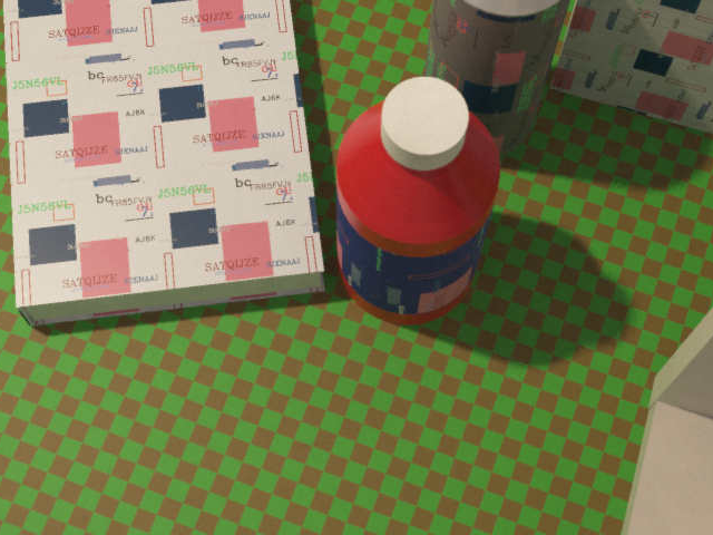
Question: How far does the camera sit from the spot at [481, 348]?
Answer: Depth: 22.7 in.

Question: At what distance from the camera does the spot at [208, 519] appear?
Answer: 21.6 in, roughly.

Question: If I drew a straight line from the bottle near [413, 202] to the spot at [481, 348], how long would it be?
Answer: I get 4.8 in.

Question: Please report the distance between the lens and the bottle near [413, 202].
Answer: The camera is 18.7 in from the bottle near [413, 202].

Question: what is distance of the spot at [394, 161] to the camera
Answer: Its depth is about 18.4 in.

